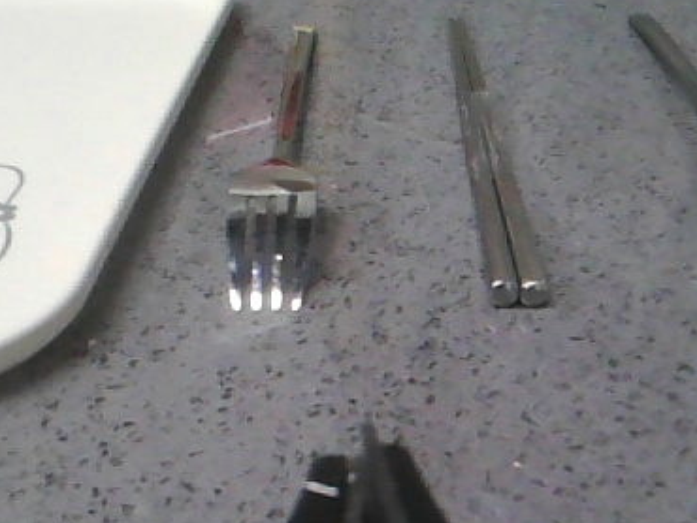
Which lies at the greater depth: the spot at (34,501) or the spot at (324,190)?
spot at (324,190)
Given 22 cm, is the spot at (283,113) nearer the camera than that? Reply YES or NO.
NO
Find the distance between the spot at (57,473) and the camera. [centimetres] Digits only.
18.3
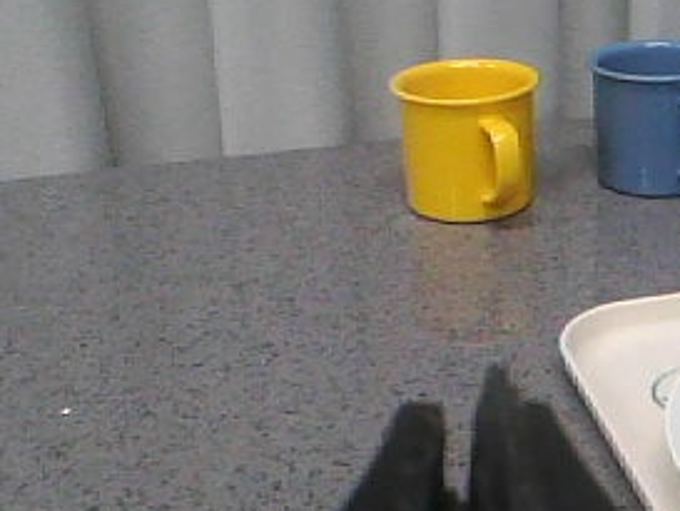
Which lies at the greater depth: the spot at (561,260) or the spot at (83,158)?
spot at (83,158)
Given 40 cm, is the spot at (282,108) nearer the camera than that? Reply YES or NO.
NO
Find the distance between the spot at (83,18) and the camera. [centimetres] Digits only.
72.8
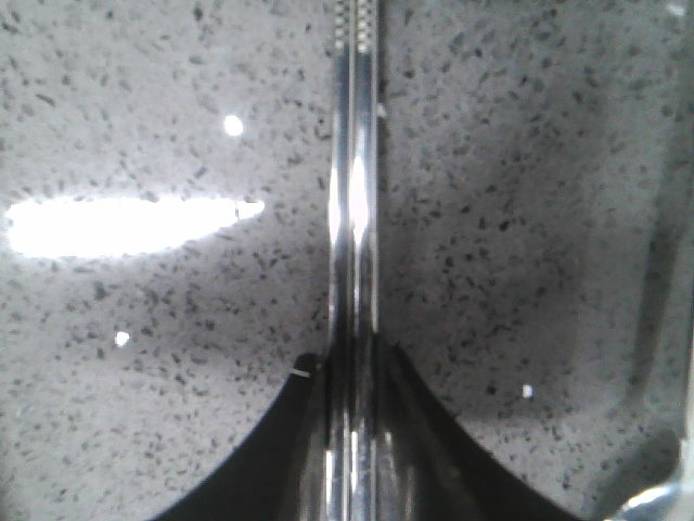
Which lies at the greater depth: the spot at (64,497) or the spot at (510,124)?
spot at (64,497)
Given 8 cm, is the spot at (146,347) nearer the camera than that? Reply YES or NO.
NO
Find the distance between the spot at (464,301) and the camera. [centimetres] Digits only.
12.2
